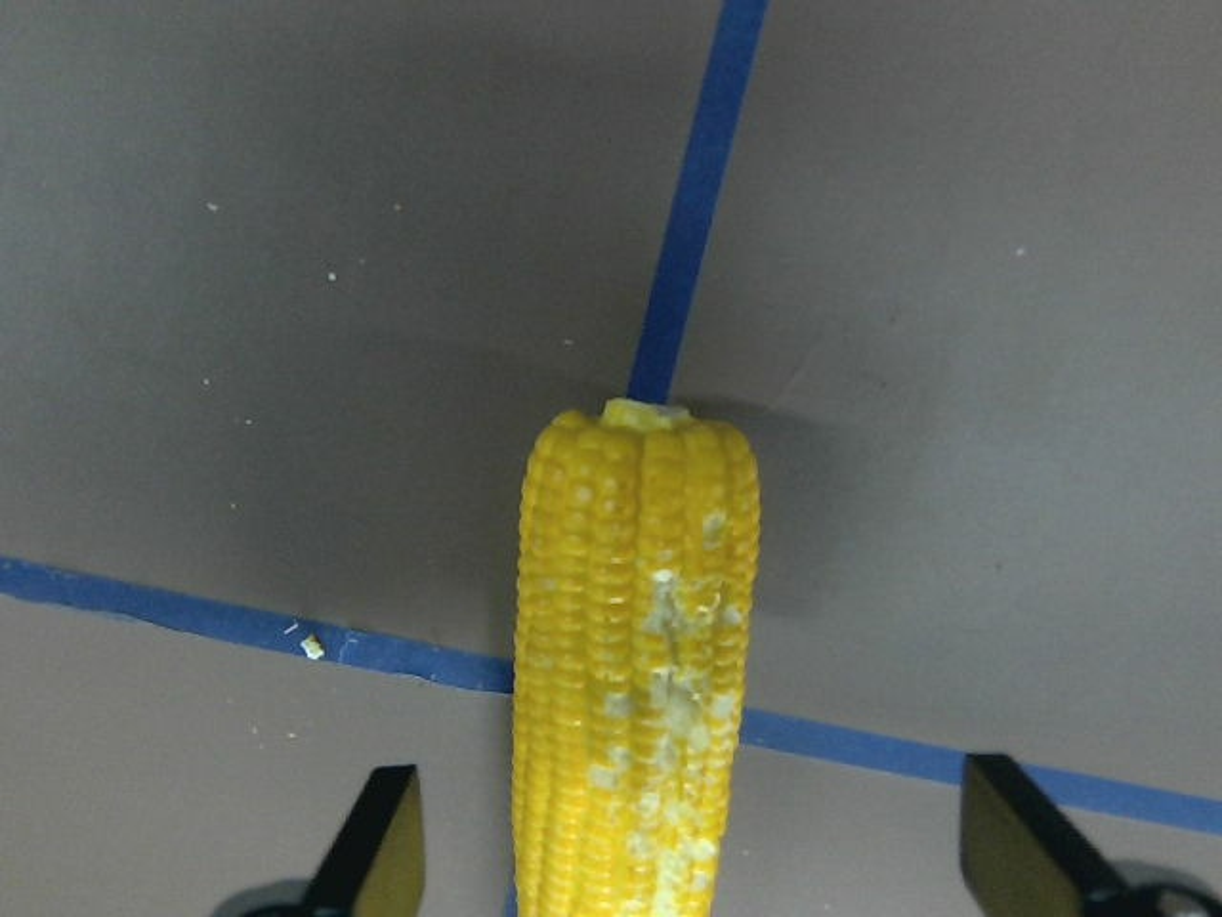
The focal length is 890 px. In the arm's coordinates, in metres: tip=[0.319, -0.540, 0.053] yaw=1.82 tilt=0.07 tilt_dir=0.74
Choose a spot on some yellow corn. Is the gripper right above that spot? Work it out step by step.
Yellow corn: at (642, 650)
Going straight down, the gripper lands at: (674, 726)
Error right in the image ≈ -0.007 m
Error up in the image ≈ 0.017 m
Image right, in the arm's axes = (cos(yaw), sin(yaw)) = (cos(1.82), sin(1.82)) = (-0.247, 0.969)
Image up, in the arm's axes = (-sin(yaw), cos(yaw)) = (-0.969, -0.247)
Move = error right * image right + error up * image up = -0.007 * (-0.247, 0.969) + 0.017 * (-0.969, -0.247) = (-0.015, -0.011) m
New position = tip + move = (0.319, -0.540) + (-0.015, -0.011) = (0.304, -0.551) m
Length of the move = sqrt((-0.015)^2 + (-0.011)^2) = 0.019 m
Lined up (within 0.02 m)? 0.019 < 0.02, so yes
